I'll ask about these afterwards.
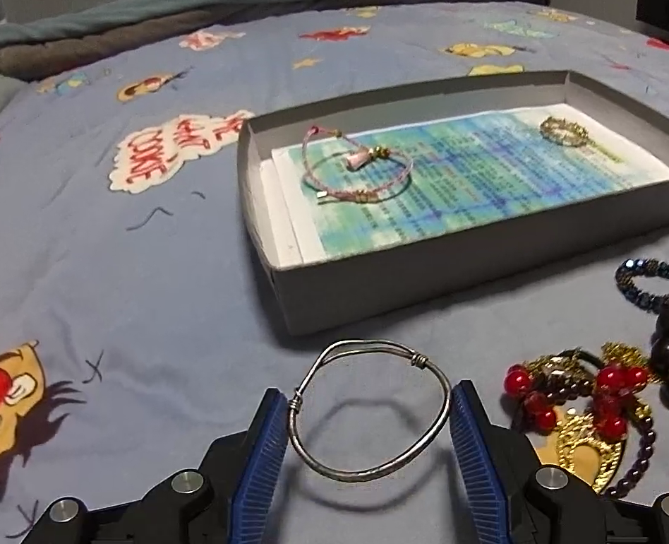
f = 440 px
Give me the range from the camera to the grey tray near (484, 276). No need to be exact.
Depth: 0.18 meters.
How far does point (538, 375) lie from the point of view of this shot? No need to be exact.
0.14 meters, roughly.
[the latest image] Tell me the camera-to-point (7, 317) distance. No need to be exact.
Roughly 0.21 meters.
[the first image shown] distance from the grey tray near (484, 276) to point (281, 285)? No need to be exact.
My estimate is 0.09 meters.
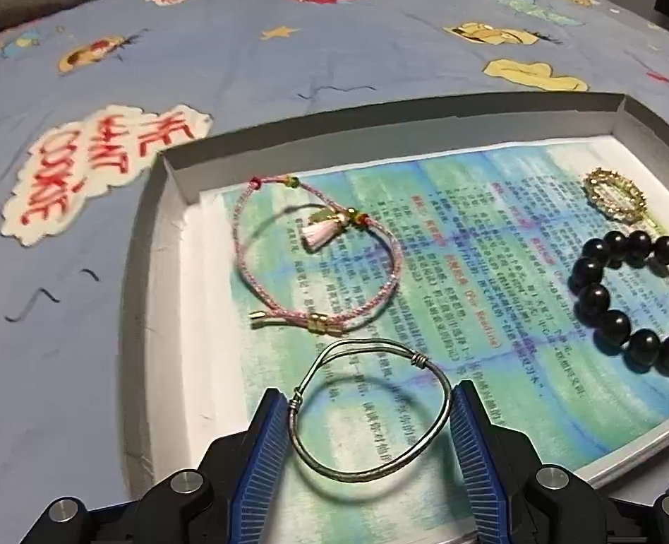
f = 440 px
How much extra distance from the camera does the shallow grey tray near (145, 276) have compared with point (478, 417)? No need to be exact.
by 0.06 meters
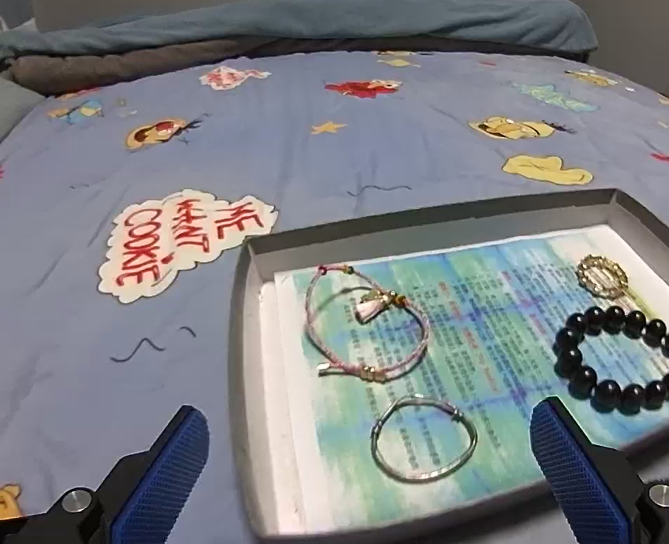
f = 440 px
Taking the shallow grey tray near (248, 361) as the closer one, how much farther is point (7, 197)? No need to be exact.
I'd say 0.21 meters.
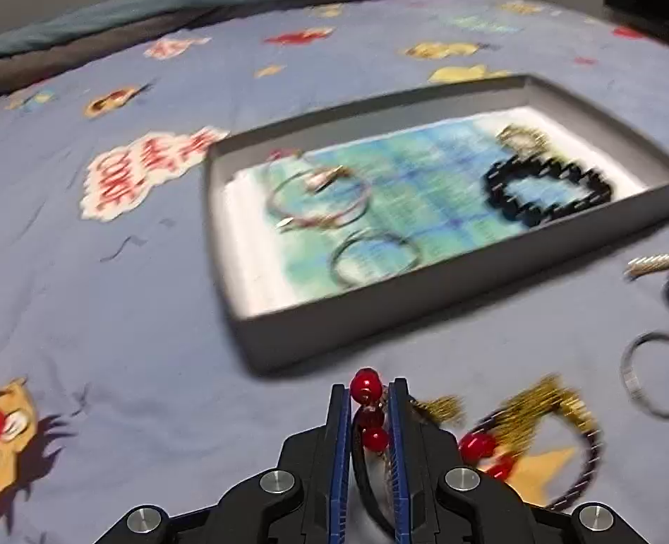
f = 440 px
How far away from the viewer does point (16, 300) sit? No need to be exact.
Roughly 0.25 meters.
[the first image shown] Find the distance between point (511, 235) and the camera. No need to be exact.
0.17 meters, roughly.
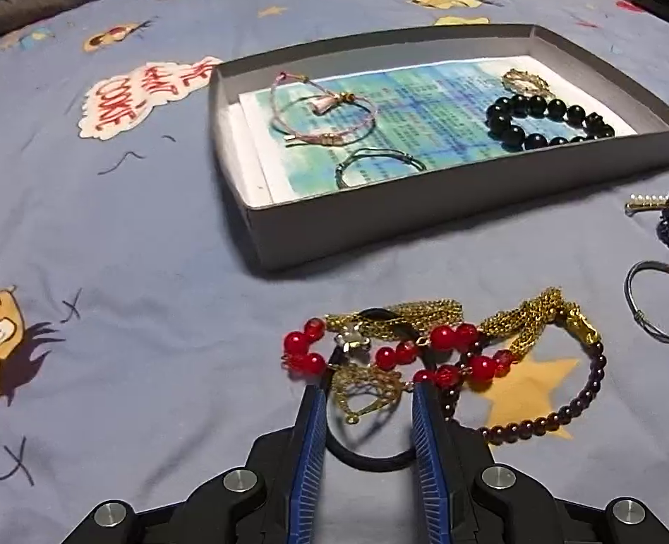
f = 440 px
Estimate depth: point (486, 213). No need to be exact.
Its depth is about 0.20 meters.
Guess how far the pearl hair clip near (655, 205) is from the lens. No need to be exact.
It's about 0.20 meters away.
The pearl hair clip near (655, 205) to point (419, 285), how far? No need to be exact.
Somewhere around 0.16 meters.
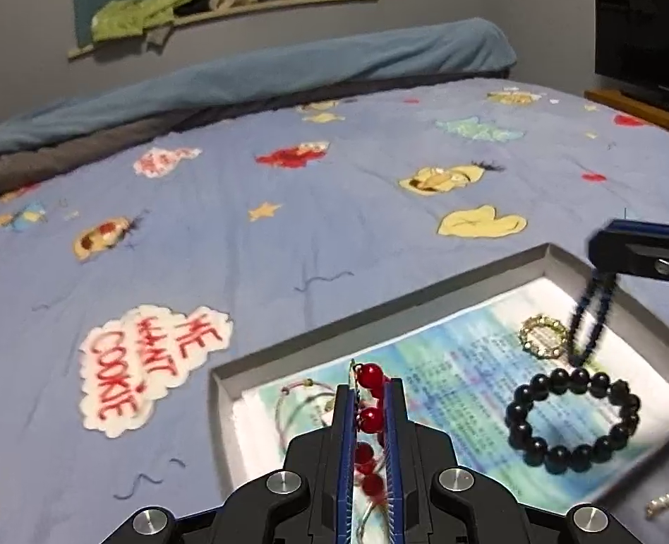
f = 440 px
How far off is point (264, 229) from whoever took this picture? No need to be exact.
Somewhere near 0.51 meters.
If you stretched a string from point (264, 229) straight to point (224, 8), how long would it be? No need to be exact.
Just about 1.97 meters.
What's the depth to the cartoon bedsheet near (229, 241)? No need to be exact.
Estimated at 0.50 meters.
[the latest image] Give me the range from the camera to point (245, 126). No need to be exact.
Somewhere near 0.94 meters.
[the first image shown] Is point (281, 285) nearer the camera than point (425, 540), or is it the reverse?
Pretty sure it's point (425, 540).
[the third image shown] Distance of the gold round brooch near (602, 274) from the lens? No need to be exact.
About 0.26 meters.
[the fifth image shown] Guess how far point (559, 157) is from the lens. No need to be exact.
It's about 0.19 meters away.
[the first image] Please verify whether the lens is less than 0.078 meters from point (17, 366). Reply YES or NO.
NO.
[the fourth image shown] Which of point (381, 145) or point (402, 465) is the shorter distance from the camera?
point (402, 465)
